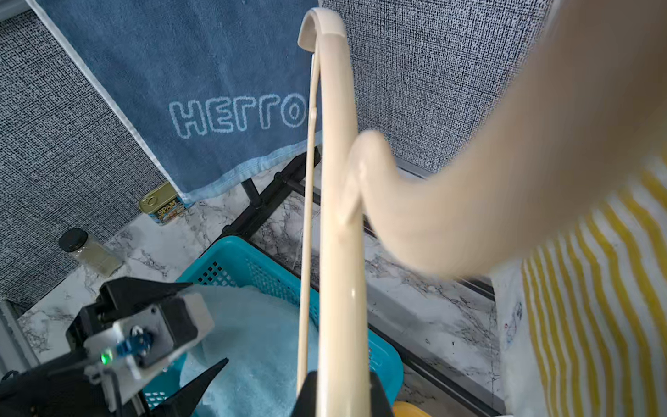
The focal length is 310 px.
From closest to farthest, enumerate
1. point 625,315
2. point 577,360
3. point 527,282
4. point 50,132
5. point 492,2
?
point 625,315, point 577,360, point 527,282, point 492,2, point 50,132

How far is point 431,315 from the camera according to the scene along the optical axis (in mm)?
508

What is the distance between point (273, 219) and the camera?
2.195ft

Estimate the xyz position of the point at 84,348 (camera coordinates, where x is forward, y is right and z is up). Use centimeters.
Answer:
(24.6, -19.6, -10.3)

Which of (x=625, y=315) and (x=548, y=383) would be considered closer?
(x=625, y=315)

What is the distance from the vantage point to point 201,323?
0.24 meters

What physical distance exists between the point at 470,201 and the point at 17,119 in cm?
78.8

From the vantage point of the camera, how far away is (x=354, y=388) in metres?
0.07

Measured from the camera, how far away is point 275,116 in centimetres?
41.8

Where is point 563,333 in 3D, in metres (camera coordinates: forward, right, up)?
(0.216, 0.168, -0.085)

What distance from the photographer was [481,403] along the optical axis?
406 millimetres

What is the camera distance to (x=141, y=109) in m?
0.34

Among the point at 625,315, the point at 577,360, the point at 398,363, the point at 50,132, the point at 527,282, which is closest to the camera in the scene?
the point at 625,315

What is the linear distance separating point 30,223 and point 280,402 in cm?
61.9

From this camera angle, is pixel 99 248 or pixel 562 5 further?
pixel 99 248

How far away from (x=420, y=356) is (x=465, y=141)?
0.38 metres

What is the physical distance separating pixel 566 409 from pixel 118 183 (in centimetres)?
86.4

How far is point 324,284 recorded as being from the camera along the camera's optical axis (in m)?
0.08

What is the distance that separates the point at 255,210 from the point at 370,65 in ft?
1.21

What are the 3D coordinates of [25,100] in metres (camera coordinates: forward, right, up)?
(0.560, -0.539, 0.176)

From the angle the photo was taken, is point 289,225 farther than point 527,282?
Yes

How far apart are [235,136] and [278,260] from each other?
0.885 feet

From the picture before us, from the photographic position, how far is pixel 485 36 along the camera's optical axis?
464 millimetres
